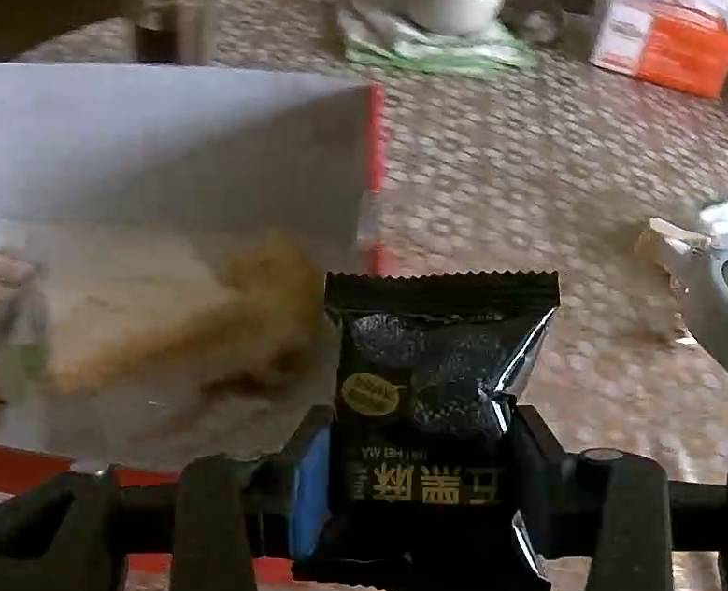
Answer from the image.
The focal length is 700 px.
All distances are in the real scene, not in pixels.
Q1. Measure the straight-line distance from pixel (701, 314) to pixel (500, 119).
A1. 396 mm

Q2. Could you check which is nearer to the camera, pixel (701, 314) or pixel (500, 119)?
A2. pixel (701, 314)

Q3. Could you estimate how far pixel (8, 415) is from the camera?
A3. 301 mm

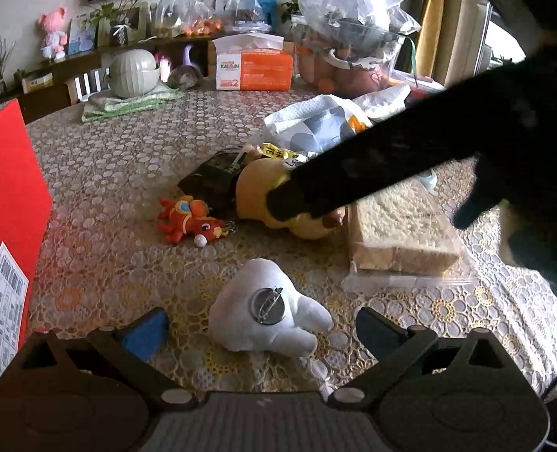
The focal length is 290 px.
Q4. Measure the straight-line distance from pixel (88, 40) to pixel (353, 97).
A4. 1823 mm

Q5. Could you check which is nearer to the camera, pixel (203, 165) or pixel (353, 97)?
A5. pixel (203, 165)

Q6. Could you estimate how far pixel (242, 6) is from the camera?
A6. 1352 mm

